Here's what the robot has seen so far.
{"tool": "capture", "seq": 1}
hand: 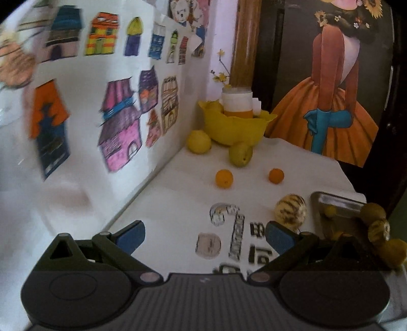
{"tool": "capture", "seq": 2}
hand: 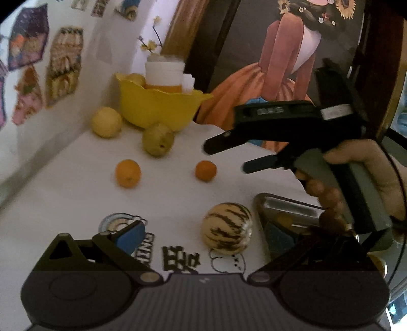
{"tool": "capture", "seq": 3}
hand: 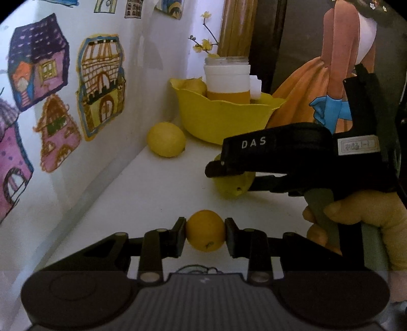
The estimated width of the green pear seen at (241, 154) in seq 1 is 2.1 inches.
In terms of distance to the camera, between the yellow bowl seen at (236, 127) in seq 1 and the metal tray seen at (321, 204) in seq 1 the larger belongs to the yellow bowl.
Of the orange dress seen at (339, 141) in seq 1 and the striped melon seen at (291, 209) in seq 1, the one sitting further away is the orange dress.
